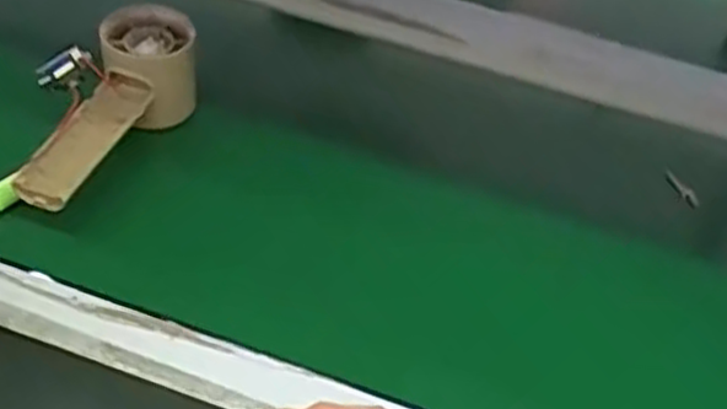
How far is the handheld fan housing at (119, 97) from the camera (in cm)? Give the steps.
Edge pixels: (174, 8), (57, 212)
True size ~ 14.0 cm
Size in the image = sqrt((174 - 57)**2 + (212 - 8)**2) = 235 px
Focal length ~ 880 px
Distance = focal length * true size / size in the image = 880 * 14.0 / 235 = 52.4 cm
